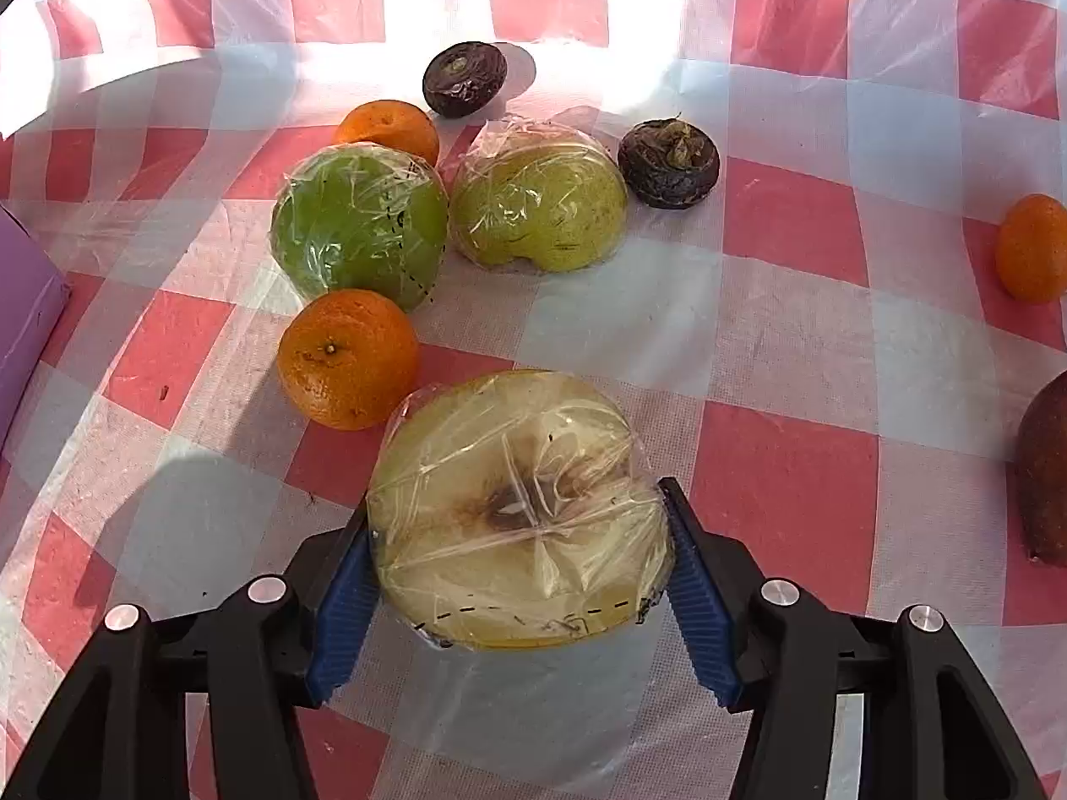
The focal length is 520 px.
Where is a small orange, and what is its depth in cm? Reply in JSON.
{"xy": [349, 351], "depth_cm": 12.3}
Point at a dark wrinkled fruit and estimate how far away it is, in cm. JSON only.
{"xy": [466, 77], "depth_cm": 19.9}
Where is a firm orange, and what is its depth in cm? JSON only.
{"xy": [386, 122], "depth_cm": 17.1}
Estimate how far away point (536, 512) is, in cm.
9.5
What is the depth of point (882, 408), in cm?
13.1
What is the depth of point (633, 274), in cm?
16.4
